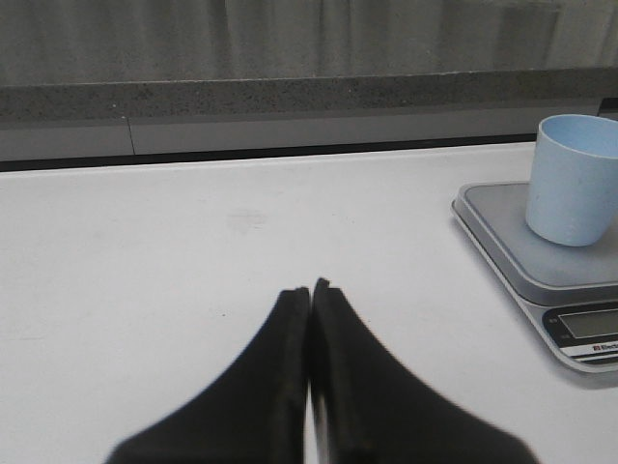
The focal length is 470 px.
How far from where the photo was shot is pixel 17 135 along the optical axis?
518 mm

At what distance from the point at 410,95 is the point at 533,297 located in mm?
290

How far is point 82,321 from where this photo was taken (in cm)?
34.4

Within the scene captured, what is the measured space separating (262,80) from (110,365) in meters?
0.324

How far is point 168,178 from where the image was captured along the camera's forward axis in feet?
1.717

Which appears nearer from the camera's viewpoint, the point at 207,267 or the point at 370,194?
the point at 207,267

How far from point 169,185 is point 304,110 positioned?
0.562 ft

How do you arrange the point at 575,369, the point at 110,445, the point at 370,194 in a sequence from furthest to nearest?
the point at 370,194 → the point at 575,369 → the point at 110,445

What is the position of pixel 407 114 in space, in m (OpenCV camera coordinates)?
(0.118, -0.117, 0.578)

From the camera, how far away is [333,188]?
512 mm

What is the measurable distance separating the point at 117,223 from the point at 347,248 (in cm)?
21.7

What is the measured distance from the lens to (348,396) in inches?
2.78

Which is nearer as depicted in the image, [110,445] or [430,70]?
[110,445]

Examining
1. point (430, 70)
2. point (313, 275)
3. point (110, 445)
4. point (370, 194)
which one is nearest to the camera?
point (110, 445)

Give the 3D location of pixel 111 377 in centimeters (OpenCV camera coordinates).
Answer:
(-12.7, 10.6, 30.5)

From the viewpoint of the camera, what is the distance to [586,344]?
12.24 inches

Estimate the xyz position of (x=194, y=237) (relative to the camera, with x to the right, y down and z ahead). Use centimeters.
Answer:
(-10.5, 2.4, 43.3)

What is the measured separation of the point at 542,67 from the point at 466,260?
0.963 ft

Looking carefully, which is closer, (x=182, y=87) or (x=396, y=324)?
(x=396, y=324)

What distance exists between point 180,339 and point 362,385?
28.3 centimetres

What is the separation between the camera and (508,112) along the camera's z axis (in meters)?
0.598

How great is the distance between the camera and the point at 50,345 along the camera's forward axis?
325 millimetres

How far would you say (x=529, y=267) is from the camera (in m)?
0.349
